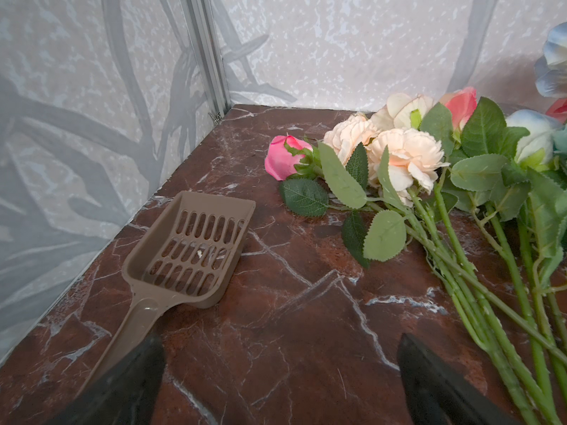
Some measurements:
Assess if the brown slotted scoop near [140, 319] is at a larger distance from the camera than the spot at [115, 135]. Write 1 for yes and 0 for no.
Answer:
0
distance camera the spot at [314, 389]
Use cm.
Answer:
14.7cm
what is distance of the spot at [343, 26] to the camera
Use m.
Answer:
0.346m
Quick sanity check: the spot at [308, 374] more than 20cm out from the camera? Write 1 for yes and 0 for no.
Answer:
0
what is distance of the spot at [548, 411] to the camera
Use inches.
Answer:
4.8in
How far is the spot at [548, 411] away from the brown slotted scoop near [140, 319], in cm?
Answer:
24.1cm
